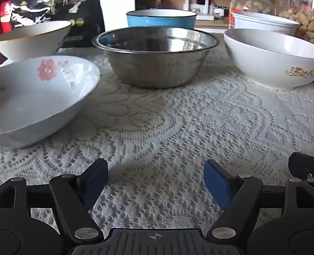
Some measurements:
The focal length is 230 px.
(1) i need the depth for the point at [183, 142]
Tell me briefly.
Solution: About 20.2 centimeters from the camera.
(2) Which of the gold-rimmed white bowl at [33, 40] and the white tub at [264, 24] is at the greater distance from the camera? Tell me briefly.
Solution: The farther one is the white tub.
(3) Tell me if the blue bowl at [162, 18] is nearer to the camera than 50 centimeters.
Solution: Yes
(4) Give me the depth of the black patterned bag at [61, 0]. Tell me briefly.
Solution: The depth is 41.9 centimeters.
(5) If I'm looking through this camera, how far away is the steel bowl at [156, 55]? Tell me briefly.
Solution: 23.5 centimeters, roughly.
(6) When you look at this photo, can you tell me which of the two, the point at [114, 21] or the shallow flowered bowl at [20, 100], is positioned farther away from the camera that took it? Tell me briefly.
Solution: That would be the point at [114, 21].
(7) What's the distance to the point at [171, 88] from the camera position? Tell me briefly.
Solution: 29.1 centimeters, roughly.
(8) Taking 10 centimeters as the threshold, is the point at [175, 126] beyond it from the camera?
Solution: Yes
